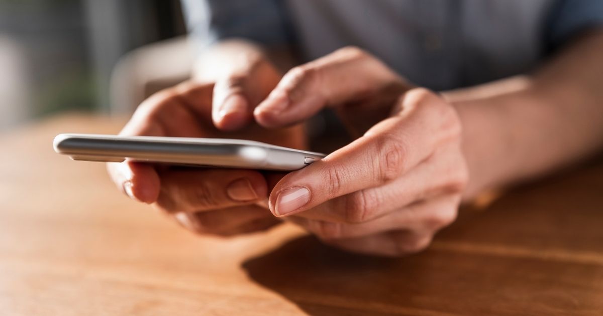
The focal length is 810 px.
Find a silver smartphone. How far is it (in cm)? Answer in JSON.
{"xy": [184, 151], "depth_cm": 34.8}
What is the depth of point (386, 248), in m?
0.48
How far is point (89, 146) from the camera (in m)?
0.37
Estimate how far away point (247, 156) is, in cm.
33.6
